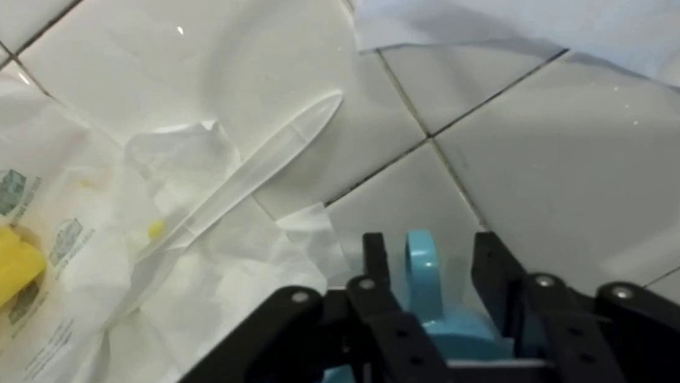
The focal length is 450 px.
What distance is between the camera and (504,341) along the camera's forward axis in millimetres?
161

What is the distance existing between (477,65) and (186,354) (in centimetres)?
16.3

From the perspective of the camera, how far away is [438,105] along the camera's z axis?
0.564 feet

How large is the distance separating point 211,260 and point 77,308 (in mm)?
55

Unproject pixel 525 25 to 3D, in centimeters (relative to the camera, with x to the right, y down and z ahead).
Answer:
(5.7, -5.1, 13.9)

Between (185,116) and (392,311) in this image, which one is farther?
(185,116)

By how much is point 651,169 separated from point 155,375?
0.732 ft

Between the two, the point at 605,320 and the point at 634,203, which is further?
the point at 634,203

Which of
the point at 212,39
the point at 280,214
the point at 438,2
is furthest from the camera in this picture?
the point at 280,214

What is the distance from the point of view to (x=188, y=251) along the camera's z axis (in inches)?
7.31

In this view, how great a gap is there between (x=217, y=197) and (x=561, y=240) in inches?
5.65

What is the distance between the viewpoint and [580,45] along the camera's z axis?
5.89 inches

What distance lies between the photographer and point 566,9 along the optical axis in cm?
13.8

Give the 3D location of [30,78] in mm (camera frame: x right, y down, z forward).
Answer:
(-116, -42, 174)

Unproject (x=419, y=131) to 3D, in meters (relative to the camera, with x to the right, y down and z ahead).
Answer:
(0.031, -0.023, 0.175)

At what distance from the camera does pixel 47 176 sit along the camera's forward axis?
0.597ft

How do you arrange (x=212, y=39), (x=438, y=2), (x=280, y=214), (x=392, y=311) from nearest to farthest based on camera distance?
(x=392, y=311) → (x=438, y=2) → (x=212, y=39) → (x=280, y=214)

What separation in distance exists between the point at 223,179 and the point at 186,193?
0.015 m

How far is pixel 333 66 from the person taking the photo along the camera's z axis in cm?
16.9

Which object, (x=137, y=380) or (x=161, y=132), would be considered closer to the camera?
(x=161, y=132)

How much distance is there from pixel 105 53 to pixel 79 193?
5.6cm

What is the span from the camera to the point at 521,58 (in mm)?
165

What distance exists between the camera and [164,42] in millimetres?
168
